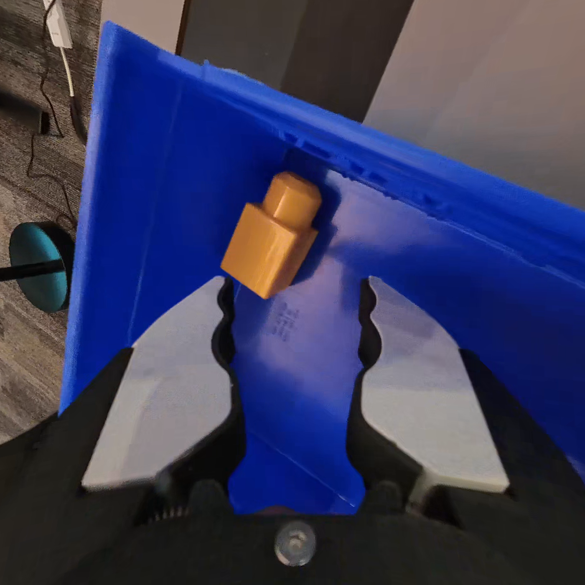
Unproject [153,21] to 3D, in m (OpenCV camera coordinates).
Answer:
(-0.080, -0.156, 0.206)

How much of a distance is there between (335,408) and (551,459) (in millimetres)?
154

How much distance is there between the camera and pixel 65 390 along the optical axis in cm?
14.7

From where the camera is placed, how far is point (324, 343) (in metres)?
0.202

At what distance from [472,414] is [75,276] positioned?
0.135 meters

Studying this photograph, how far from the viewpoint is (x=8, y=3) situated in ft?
4.089

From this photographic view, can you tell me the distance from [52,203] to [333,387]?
1.593 metres

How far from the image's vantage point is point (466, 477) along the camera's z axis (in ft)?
0.193

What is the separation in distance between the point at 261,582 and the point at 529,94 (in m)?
0.183

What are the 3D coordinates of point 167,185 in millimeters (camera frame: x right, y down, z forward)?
(-48, -41, 134)

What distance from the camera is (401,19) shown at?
6.04 inches

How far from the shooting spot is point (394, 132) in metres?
0.164

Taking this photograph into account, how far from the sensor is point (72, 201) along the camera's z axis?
1339mm

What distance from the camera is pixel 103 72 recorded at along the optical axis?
0.325 ft

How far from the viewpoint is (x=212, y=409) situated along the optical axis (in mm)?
72

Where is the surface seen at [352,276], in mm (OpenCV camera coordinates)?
(33, -8, 186)
